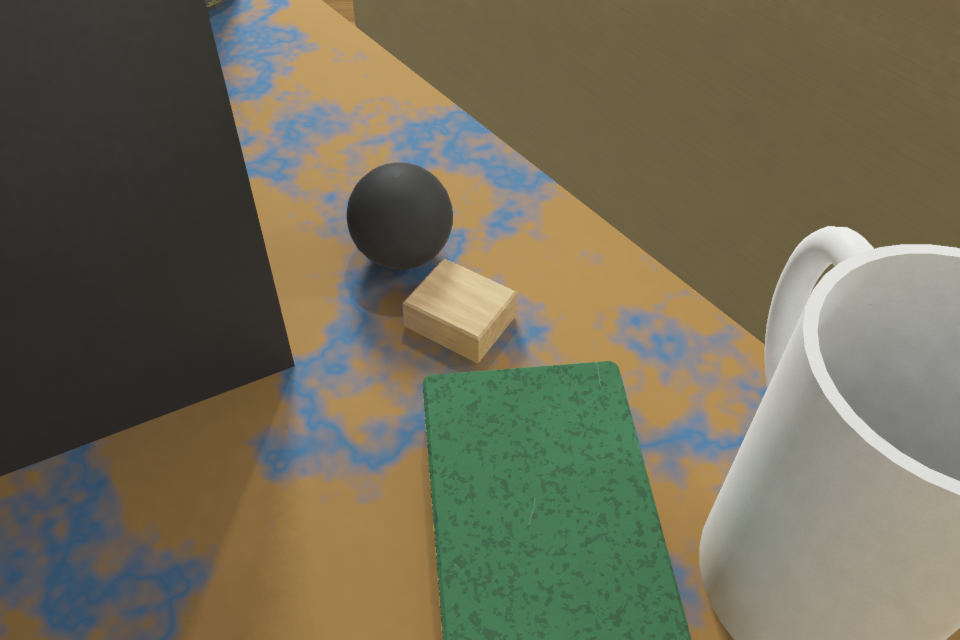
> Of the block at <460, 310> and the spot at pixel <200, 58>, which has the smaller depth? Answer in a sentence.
Between the spot at pixel <200, 58> and the block at <460, 310>, the nearer to the camera turns out to be the spot at pixel <200, 58>.
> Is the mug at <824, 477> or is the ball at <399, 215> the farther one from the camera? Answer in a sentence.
Of the mug at <824, 477> and the ball at <399, 215>, the one farther from the camera is the ball.
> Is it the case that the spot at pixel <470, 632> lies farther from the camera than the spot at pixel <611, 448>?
No.
